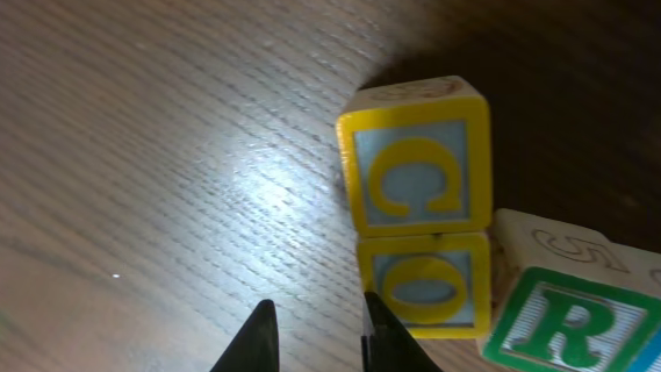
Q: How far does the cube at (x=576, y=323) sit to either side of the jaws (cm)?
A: Right: 6.1 centimeters.
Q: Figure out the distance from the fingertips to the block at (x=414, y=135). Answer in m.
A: About 0.054 meters.
